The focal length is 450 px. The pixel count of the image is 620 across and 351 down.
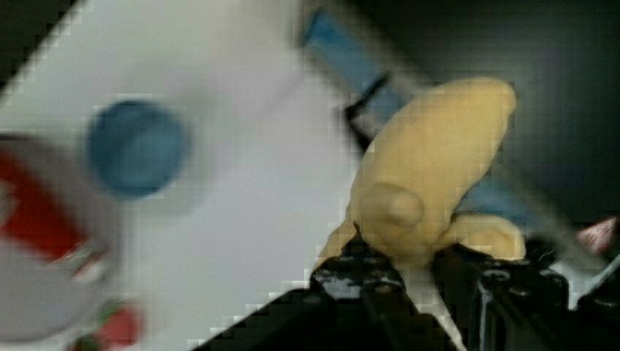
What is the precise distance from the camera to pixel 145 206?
0.550 metres

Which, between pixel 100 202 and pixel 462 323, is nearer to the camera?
pixel 462 323

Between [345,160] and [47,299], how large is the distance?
1.297ft

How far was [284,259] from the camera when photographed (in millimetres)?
540

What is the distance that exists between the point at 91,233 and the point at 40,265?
7.1 cm

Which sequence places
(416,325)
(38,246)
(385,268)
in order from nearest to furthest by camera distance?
1. (416,325)
2. (385,268)
3. (38,246)

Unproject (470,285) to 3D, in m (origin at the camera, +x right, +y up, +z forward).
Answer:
(0.047, -0.035, 0.138)

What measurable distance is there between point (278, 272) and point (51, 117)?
0.339 meters

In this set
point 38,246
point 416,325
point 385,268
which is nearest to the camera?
point 416,325

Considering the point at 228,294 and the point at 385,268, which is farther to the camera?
the point at 228,294

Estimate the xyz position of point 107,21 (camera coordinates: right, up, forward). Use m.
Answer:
(-0.264, 0.188, 0.570)

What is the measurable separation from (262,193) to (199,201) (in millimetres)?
77

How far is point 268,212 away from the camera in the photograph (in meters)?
0.545

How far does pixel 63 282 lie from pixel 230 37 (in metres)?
0.361

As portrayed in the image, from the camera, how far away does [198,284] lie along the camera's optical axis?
541 millimetres

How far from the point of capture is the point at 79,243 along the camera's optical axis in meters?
0.542

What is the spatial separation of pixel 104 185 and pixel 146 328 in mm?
179

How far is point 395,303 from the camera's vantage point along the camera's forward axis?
0.105m

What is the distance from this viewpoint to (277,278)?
539 millimetres

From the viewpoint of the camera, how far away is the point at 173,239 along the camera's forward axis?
54.7cm

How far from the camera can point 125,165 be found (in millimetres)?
550

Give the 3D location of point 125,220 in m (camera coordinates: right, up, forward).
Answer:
(-0.233, -0.060, 0.549)
